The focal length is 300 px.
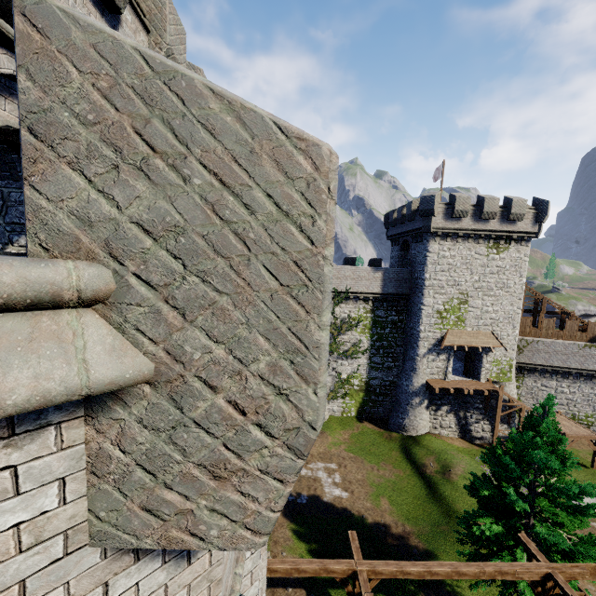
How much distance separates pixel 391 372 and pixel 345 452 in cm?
963

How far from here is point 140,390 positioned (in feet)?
4.09

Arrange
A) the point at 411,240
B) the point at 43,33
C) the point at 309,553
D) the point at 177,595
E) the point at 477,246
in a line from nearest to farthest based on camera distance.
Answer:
the point at 43,33, the point at 177,595, the point at 309,553, the point at 477,246, the point at 411,240

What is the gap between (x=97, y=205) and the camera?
115cm

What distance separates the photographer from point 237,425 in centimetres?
127

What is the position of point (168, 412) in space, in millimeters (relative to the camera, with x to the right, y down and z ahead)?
(-549, 482, 1260)

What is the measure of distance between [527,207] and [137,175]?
112 feet

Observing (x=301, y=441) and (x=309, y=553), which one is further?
(x=309, y=553)

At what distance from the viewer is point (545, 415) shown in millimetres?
12211

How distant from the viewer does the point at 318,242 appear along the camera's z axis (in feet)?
3.92

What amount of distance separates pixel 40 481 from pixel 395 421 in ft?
108

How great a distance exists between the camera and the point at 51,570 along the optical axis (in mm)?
1232

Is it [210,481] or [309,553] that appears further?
[309,553]

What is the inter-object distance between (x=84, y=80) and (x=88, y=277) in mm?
725

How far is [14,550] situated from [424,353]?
101 ft

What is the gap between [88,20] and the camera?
1.10 metres

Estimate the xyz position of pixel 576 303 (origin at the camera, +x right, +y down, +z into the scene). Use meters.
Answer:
(63.18, 1.16, 67.50)

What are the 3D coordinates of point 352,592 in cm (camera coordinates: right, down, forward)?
(170, 922, 932)

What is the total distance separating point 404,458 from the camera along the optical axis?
2631cm

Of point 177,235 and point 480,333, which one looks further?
point 480,333

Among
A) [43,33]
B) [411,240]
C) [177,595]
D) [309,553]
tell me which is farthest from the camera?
[411,240]

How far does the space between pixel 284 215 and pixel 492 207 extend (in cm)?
3120

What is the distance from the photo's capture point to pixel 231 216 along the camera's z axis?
117cm
